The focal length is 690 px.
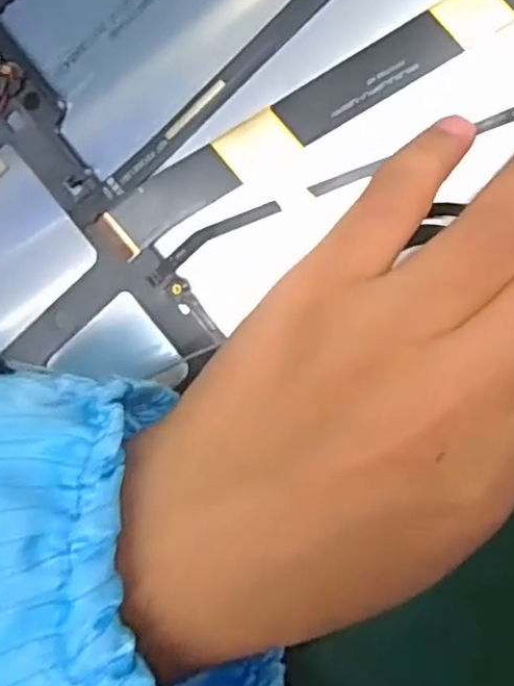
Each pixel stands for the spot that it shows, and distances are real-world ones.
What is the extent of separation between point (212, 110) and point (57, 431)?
3.18 inches

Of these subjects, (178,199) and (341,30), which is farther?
(178,199)

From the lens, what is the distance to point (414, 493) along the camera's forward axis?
0.138 metres

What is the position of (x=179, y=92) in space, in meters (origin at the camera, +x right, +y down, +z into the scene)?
(-0.021, -0.066, 0.178)

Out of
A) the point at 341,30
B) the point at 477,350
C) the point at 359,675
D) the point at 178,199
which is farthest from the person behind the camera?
the point at 359,675

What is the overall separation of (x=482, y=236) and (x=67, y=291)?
0.379 ft

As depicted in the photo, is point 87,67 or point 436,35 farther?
point 87,67

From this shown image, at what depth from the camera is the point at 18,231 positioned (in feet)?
0.657

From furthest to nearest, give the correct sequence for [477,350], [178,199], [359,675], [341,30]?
[359,675], [178,199], [341,30], [477,350]

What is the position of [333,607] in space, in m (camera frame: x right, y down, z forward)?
(0.017, 0.051, 0.161)

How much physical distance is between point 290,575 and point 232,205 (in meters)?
0.083

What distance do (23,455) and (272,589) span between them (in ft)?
0.184

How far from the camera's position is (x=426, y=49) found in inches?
5.99

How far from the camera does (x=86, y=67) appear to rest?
0.184 meters

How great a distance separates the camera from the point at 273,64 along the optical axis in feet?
0.546

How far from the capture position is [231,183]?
0.582 feet

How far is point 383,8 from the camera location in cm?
15.4

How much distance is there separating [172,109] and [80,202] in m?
0.034

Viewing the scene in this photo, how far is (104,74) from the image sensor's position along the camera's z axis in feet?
0.599

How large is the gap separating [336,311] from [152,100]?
8.3 centimetres

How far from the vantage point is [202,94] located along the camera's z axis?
175 mm

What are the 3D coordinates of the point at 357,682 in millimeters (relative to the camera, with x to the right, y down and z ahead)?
(32, 92, 232)
